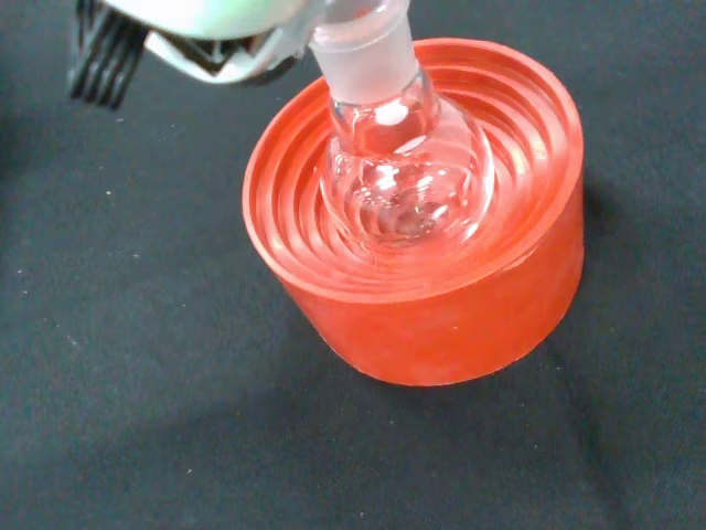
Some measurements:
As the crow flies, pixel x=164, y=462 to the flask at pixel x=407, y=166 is 4.7 inches.
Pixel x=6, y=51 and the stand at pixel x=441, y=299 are 13.4 inches apart.
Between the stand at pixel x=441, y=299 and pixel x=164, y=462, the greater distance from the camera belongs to pixel x=164, y=462.
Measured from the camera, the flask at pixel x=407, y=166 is 6.9 inches away.
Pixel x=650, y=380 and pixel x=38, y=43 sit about 14.1 inches from each other.
